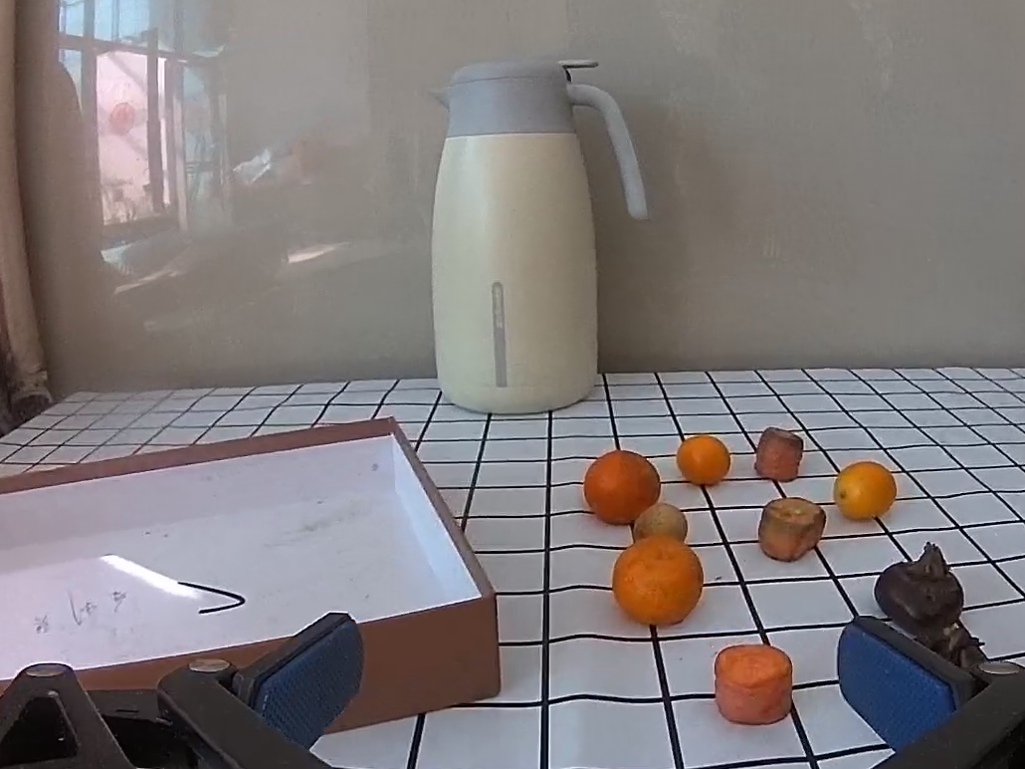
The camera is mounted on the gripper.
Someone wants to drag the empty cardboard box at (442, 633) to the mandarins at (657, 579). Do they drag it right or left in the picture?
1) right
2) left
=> 1)
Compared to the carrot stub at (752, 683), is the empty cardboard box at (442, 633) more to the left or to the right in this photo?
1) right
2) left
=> 2)
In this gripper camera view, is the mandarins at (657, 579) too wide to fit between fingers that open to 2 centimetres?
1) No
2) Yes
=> 2)
